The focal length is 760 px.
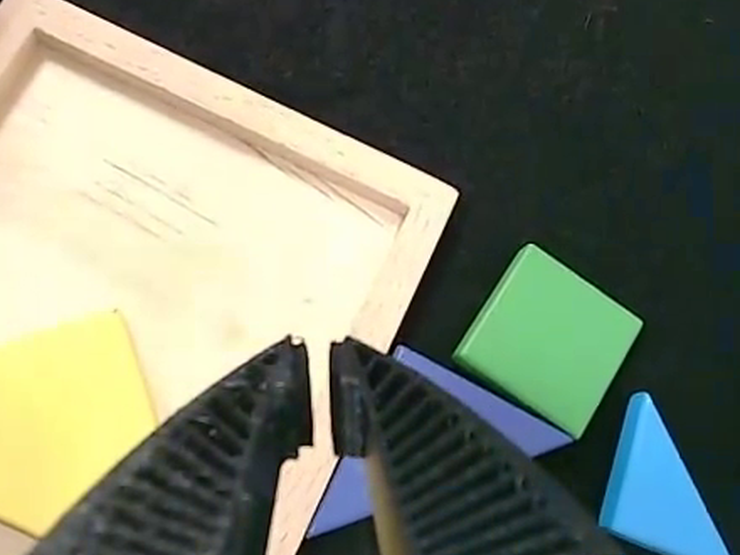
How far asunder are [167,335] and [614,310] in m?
0.110

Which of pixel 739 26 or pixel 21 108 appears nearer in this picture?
pixel 21 108

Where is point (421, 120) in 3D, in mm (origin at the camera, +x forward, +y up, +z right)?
(205, 42, 14)

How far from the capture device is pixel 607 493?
18.7 cm

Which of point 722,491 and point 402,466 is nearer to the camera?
point 402,466

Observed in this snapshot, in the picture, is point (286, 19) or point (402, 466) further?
point (286, 19)

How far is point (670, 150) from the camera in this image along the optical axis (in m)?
0.215

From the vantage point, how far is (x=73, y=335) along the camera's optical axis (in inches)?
6.91

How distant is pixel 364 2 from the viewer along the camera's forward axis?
0.688 feet

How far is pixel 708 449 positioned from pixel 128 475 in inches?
6.08

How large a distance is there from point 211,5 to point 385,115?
55 millimetres

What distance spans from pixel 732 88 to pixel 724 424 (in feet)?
0.321

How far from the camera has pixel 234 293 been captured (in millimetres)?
185

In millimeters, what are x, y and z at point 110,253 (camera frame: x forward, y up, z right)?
(182, 6, -62)

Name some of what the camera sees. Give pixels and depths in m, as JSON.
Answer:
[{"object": "green square", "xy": [547, 337], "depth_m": 0.188}, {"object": "blue triangle", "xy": [661, 493], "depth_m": 0.184}]

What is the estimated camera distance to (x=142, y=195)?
0.187 metres

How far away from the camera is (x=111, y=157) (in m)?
0.187

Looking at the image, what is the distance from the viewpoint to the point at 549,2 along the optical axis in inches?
8.65
